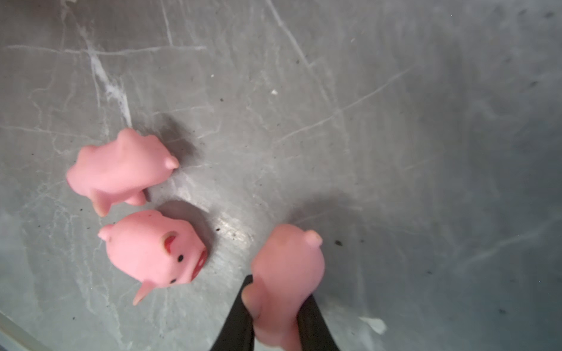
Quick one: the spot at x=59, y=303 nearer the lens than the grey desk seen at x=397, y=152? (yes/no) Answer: no
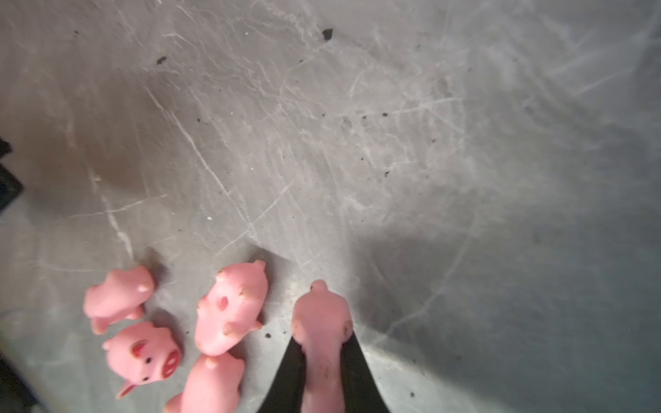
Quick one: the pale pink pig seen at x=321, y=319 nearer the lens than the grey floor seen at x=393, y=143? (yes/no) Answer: yes
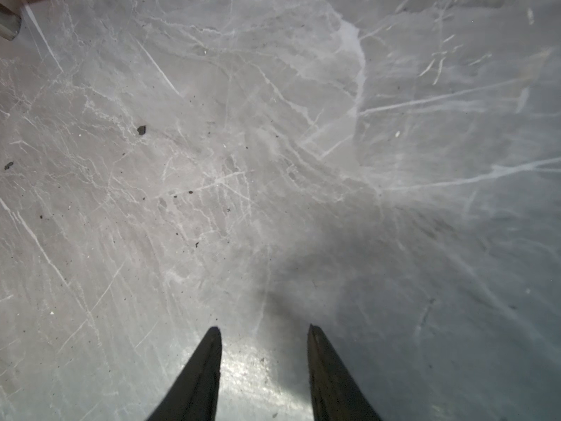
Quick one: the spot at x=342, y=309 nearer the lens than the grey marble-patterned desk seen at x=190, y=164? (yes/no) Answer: yes
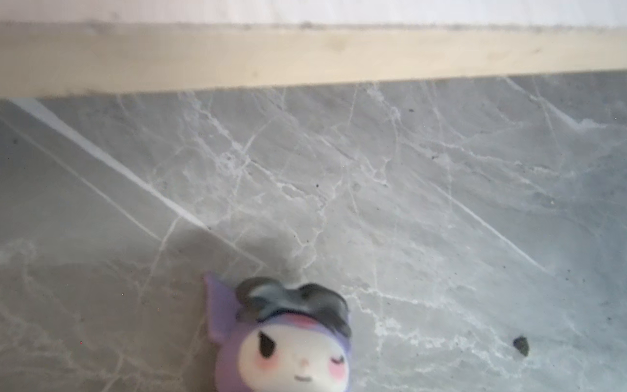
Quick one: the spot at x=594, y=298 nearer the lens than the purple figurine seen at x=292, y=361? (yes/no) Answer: no
